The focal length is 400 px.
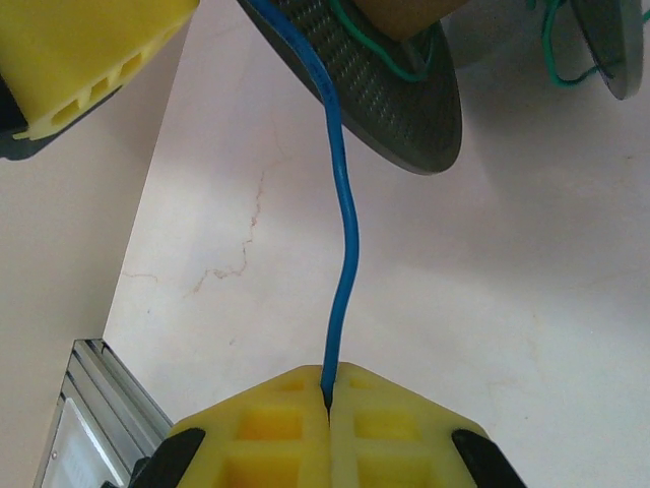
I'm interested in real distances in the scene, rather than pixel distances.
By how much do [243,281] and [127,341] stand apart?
0.195m

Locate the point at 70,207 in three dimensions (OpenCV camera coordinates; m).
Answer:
(-0.291, -0.042, 0.456)

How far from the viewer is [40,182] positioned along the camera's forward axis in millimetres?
428

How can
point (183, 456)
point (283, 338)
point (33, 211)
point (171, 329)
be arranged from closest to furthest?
point (183, 456) → point (283, 338) → point (171, 329) → point (33, 211)

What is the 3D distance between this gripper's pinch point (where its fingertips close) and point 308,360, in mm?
176

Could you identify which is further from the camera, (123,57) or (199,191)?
(199,191)

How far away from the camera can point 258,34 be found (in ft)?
1.153

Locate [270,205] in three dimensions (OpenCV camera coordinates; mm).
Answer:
(-40, -29, 309)

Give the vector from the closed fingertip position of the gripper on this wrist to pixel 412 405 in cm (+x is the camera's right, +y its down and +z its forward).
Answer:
(1.5, -0.5, -2.2)

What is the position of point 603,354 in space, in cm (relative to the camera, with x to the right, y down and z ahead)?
(11.8, 4.6, 16.5)

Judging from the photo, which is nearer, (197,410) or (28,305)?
(197,410)

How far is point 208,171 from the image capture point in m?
0.370

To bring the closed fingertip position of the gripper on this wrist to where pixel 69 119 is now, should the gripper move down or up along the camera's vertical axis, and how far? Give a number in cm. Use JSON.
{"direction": "up", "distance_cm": 6.6}

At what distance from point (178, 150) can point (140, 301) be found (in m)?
0.162

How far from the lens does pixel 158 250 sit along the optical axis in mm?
407

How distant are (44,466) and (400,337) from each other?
0.539 m

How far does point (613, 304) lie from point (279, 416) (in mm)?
160

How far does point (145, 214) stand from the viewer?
17.18 inches

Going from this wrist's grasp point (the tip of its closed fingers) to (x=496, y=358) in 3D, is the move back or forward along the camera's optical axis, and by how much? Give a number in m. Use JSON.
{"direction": "forward", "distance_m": 0.098}

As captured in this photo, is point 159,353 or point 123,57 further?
point 159,353

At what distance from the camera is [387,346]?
229 millimetres

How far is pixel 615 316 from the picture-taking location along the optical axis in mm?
164

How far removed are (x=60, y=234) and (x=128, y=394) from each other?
0.202 metres

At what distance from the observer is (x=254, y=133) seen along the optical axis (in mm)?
335

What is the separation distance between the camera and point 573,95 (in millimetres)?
186

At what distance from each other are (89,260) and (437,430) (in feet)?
1.714

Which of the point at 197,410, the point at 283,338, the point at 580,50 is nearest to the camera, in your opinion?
the point at 580,50
